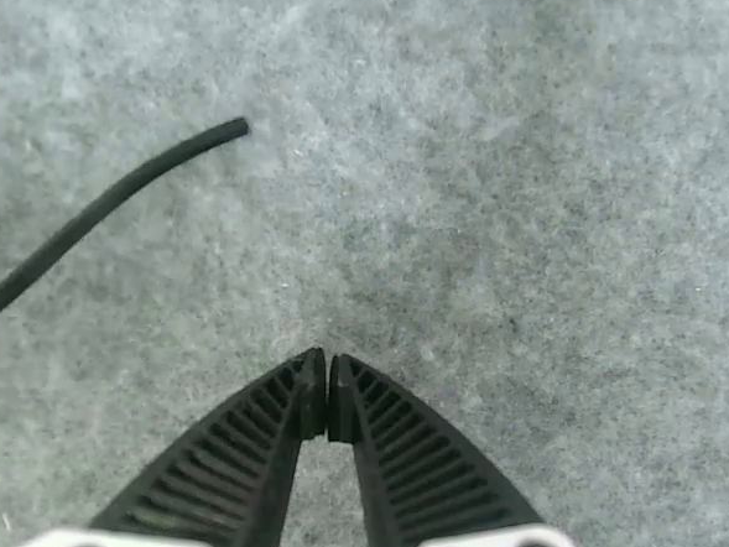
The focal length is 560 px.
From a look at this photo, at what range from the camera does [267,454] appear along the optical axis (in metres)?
0.09

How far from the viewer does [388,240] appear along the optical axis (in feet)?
0.46

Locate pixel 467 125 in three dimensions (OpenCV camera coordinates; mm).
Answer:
(26, -38, 142)

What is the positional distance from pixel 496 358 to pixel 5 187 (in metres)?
0.13

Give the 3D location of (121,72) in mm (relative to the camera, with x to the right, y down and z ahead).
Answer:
(-57, -47, 132)

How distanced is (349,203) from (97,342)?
0.226 ft

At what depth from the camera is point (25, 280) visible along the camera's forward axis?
0.13 meters

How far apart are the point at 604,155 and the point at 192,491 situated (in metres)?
0.13

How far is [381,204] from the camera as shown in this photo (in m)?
0.14

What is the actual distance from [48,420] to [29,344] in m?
0.02

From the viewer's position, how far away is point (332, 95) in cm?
13.8

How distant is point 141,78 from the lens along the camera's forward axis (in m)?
0.13

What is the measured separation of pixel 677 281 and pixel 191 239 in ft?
0.42

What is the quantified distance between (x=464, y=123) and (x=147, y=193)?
8.0 cm

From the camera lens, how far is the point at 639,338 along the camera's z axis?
15.0cm

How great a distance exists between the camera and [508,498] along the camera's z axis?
3.23 inches

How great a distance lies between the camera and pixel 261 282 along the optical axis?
0.14m

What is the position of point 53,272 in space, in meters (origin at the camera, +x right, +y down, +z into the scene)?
(-0.073, 0.000, 0.132)
